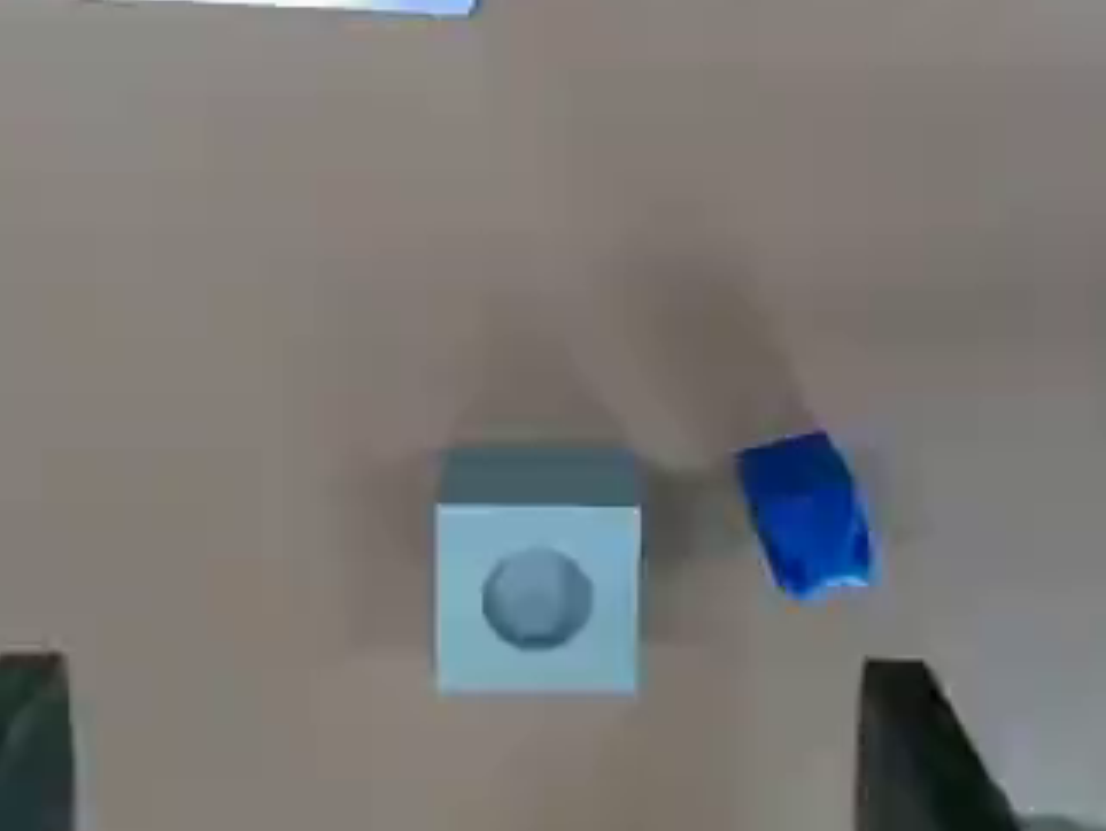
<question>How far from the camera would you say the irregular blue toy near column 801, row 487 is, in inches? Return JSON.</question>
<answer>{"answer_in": 24}</answer>
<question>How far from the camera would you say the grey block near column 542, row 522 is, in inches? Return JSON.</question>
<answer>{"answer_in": 23}</answer>
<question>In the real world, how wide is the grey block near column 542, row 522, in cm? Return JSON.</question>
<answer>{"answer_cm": 9}</answer>
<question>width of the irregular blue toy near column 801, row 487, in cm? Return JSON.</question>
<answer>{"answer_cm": 5}</answer>
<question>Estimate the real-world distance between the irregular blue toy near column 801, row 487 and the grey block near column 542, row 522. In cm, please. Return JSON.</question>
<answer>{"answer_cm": 12}</answer>
